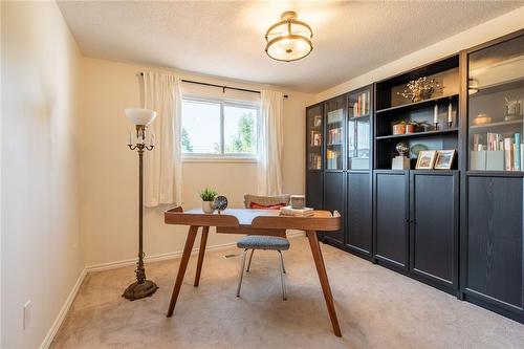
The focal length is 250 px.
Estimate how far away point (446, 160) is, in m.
2.381
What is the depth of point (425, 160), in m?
2.557
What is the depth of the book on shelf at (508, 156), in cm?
192.9
